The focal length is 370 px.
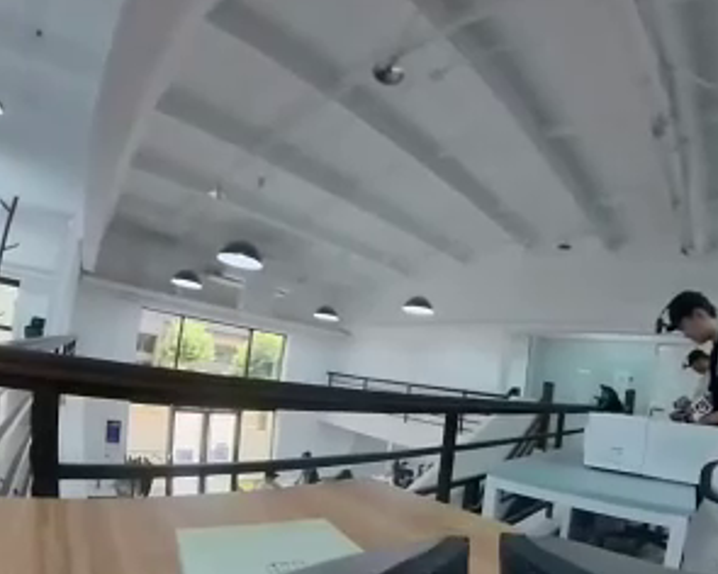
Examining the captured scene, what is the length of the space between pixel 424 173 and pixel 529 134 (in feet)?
5.959

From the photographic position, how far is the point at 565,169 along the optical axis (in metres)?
3.750

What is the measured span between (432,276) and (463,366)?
205.8cm

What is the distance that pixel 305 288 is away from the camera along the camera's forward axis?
8650mm

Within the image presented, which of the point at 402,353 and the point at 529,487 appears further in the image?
the point at 402,353

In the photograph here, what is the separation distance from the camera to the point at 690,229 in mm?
3501

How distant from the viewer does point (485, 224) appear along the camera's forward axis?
235.34 inches

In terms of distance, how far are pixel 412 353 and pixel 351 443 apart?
2785 mm

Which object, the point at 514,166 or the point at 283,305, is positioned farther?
the point at 283,305

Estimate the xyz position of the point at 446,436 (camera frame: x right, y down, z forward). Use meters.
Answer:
(0.373, 0.679, 1.554)

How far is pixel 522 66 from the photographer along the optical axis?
2786mm

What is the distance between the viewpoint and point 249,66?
3665 millimetres

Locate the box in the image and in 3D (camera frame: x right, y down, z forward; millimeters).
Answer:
[271,558], at (-146, 364, 449)

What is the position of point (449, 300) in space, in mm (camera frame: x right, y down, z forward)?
(1767, 246, 7267)

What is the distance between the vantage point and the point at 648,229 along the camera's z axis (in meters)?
4.405

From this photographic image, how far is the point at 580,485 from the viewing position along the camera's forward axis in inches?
42.87

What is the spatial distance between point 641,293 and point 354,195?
4741mm

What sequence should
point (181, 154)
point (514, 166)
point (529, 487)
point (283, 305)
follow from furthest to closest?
1. point (283, 305)
2. point (181, 154)
3. point (514, 166)
4. point (529, 487)
